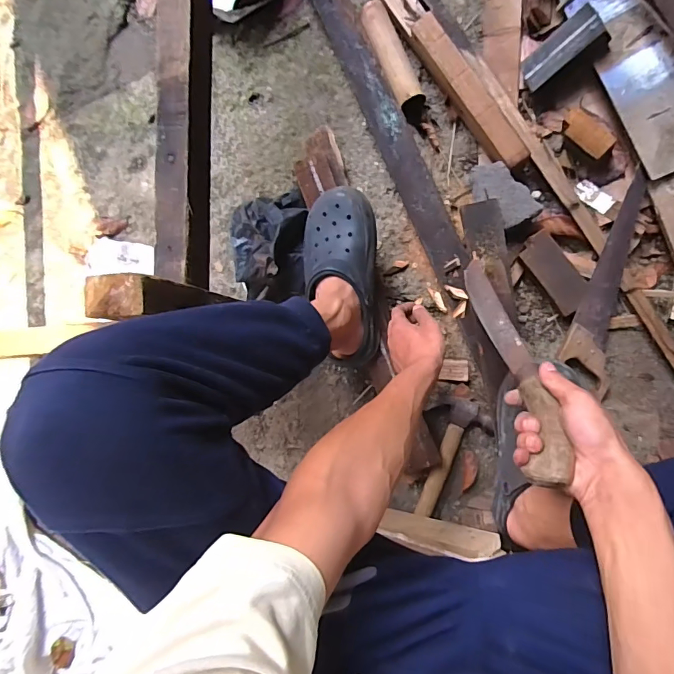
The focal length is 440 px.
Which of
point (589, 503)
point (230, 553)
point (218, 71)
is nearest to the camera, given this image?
point (230, 553)

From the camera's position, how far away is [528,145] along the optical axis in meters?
0.706

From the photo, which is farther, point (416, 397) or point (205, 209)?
point (205, 209)

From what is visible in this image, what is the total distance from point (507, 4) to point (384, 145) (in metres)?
0.301

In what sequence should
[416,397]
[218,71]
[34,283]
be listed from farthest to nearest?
[34,283], [218,71], [416,397]

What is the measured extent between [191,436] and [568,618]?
352mm

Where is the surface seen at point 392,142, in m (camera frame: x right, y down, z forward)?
(0.097, -0.326, 0.763)

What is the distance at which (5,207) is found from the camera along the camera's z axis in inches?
40.72

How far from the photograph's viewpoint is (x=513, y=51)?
73.2 cm

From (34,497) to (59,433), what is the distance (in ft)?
0.139

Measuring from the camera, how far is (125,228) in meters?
0.949

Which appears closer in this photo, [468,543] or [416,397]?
[416,397]

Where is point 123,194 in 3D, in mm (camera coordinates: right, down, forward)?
(-424, -283, 940)

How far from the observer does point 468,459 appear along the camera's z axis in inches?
29.58

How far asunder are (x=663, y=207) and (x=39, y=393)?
31.52 inches

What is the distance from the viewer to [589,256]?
2.356ft

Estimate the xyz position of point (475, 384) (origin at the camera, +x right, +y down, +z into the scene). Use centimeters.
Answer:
(25.1, 8.7, 77.6)

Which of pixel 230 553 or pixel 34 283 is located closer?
pixel 230 553

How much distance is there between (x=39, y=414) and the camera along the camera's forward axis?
0.278 meters

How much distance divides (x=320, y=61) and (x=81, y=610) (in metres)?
1.228

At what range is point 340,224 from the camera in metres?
0.684

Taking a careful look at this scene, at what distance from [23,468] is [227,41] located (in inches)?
34.77

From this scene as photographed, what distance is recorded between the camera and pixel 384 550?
42.2cm
